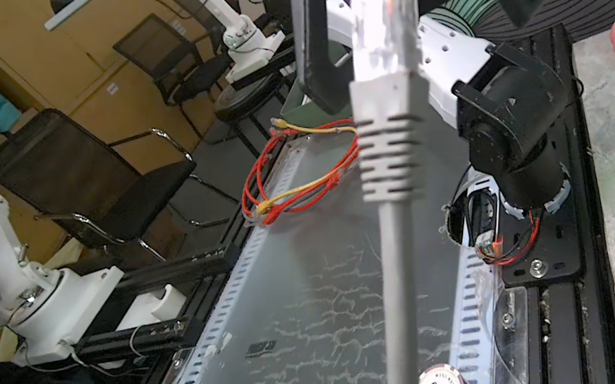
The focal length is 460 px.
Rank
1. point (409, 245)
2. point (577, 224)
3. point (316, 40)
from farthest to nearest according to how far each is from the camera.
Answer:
point (577, 224), point (316, 40), point (409, 245)

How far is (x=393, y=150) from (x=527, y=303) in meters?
0.354

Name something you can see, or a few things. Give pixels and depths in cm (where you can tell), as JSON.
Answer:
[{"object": "plug", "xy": [385, 3], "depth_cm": 8.0}, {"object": "grey cable", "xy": [396, 258]}]

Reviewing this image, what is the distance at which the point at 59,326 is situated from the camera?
32.83 inches

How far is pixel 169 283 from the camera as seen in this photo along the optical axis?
808 mm

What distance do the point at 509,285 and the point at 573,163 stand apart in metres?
0.148

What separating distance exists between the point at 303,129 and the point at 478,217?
1.462 ft

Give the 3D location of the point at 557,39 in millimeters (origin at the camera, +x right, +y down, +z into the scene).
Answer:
(348, -200, 579)

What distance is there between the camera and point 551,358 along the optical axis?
1.111 ft

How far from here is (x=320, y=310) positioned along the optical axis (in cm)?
54.2

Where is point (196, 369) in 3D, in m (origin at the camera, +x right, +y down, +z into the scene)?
(-0.128, 0.203, 0.627)

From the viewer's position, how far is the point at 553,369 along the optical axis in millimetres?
327

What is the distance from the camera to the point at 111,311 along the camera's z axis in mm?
869

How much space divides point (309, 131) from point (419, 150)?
0.773 m

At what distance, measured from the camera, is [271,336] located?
22.32 inches

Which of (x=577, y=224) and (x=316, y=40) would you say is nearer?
(x=316, y=40)

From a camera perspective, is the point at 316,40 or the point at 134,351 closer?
the point at 316,40

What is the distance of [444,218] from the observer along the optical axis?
50.3 centimetres
